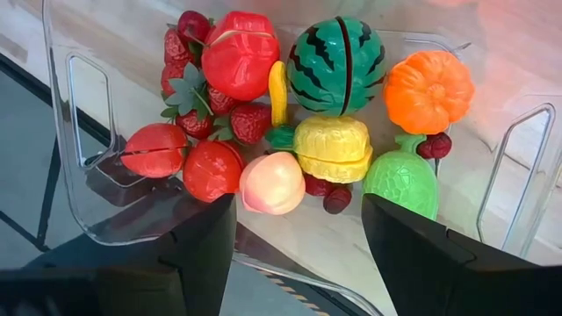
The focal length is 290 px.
> How wide do my fingers need to spread to hold the small watermelon at column 336, row 65?
(1) 3.7 inches
(2) 2.4 inches
2
> Okay, the small watermelon at column 336, row 65 versus the small strawberry at column 434, row 148: which one's closer to the camera?
(1) the small strawberry
(2) the small watermelon
2
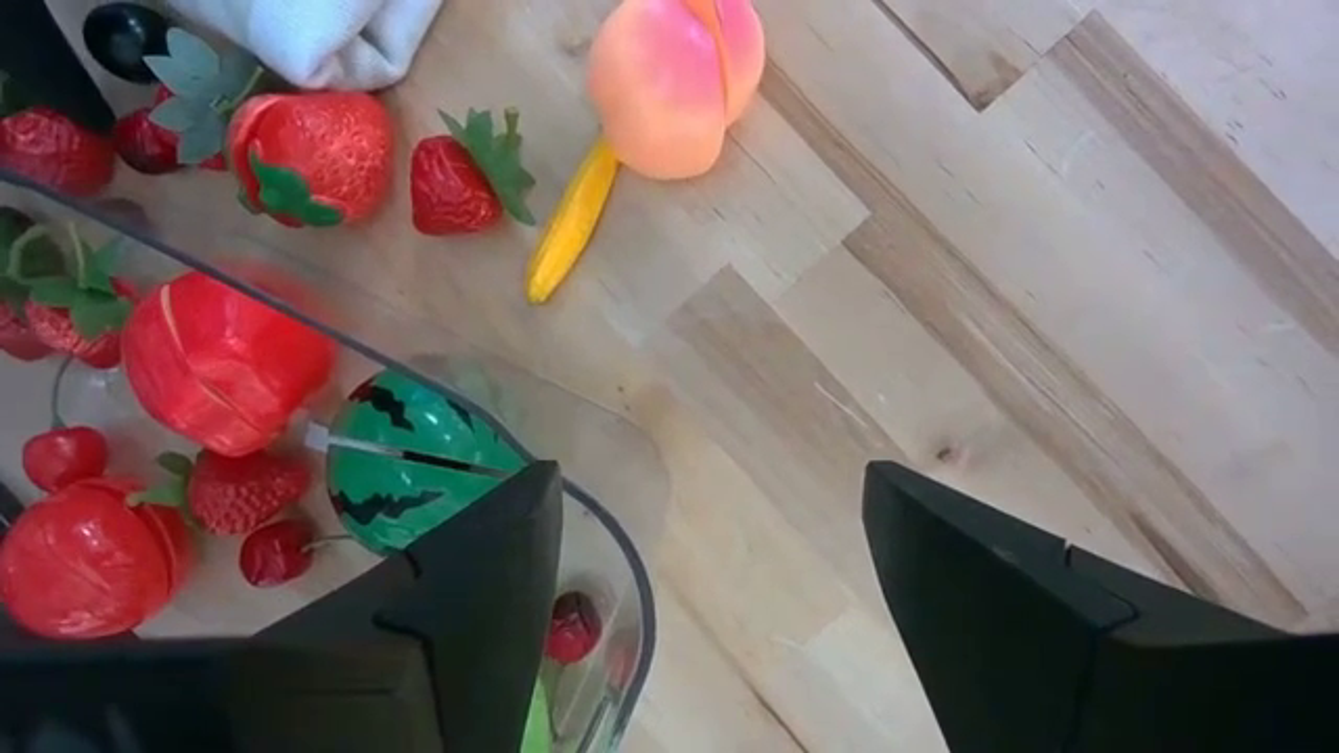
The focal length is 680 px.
> How wide do my fingers need to spread to hold the red tomato at column 231, row 362?
(1) 2.1 inches
(2) 2.9 inches
(3) 1.5 inches
(4) 1.1 inches
1
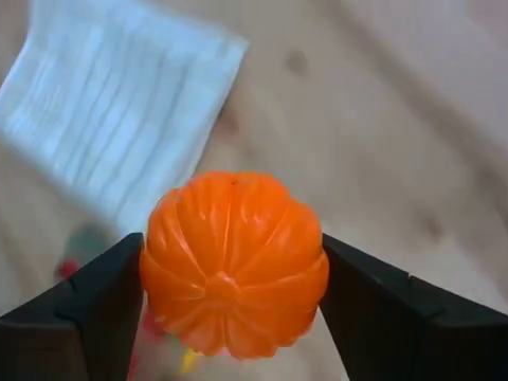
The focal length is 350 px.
> How wide do my fingers need to spread to hold the orange toy fruit?
(1) 3.9 inches
(2) 1.9 inches
2
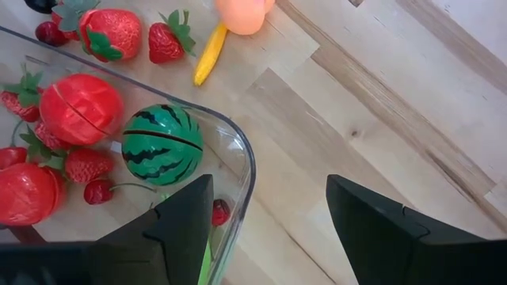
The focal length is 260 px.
> How wide do my fingers need to spread to hold the small striped watermelon?
(1) 3.3 inches
(2) 2.2 inches
(3) 1.5 inches
2
